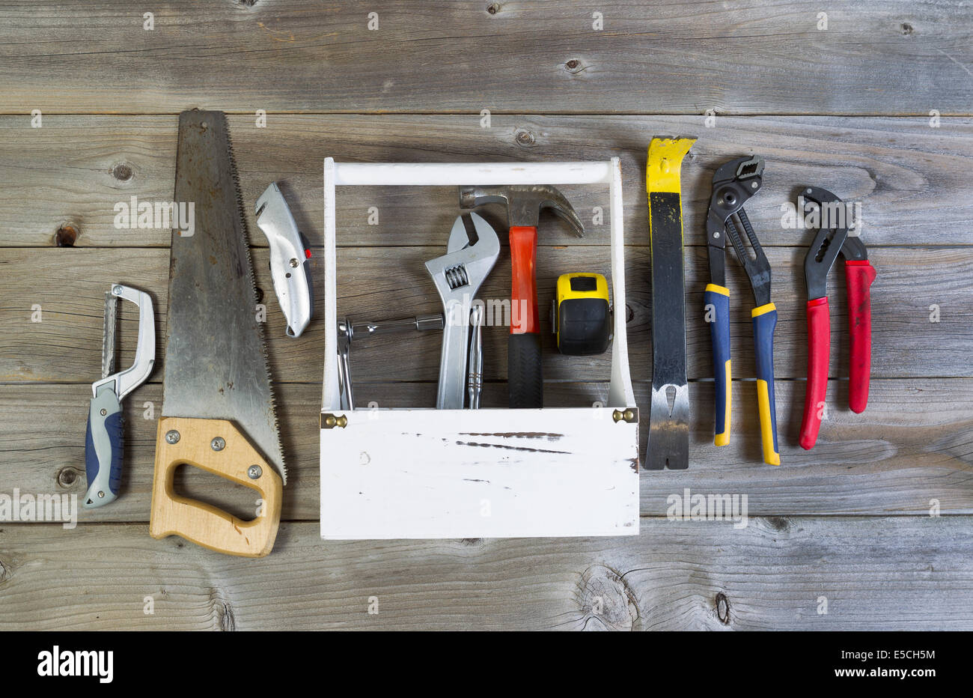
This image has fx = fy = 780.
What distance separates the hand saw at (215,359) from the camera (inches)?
The scene depth at the hand saw at (215,359) is 30.5 in.

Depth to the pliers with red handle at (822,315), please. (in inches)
In this image, the depth of the pliers with red handle at (822,315) is roughly 30.8 in.

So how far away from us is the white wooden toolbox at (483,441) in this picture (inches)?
From the look of it, the white wooden toolbox at (483,441) is 27.0 in from the camera.

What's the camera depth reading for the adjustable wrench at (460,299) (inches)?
The camera's distance to the adjustable wrench at (460,299) comes out to 29.5 in.

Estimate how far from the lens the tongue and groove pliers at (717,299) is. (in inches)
Measured from the camera, the tongue and groove pliers at (717,299) is 30.5 in away.

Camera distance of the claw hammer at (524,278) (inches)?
The range from the camera to the claw hammer at (524,278) is 29.0 in.

